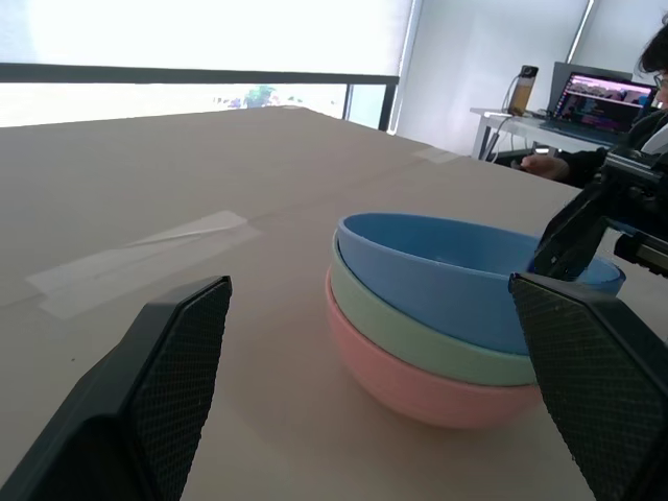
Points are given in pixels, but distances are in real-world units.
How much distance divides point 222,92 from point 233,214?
79.4cm

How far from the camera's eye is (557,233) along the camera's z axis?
0.227 meters

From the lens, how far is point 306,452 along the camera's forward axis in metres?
0.204

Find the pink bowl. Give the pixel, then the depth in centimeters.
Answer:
(413,388), 19.3 centimeters

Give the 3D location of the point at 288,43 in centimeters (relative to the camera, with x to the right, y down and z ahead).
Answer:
(-12.3, -56.8, 110.9)

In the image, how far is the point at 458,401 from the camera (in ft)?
0.614

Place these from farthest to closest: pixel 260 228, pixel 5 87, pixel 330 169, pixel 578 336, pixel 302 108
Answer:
pixel 302 108 > pixel 5 87 > pixel 330 169 > pixel 260 228 > pixel 578 336

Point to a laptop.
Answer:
(610, 99)

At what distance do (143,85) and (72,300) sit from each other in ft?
2.642

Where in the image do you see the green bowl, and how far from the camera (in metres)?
(409, 336), 0.186 metres

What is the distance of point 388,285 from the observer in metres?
0.188

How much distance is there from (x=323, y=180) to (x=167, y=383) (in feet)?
1.636

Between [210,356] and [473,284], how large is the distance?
0.117 meters

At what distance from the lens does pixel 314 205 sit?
474 millimetres

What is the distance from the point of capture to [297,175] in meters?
0.554

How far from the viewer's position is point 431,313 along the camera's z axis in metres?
0.179

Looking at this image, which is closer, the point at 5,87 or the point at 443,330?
the point at 443,330

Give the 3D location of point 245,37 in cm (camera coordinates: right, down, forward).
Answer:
(-21.4, -52.4, 99.1)

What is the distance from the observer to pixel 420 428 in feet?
0.734
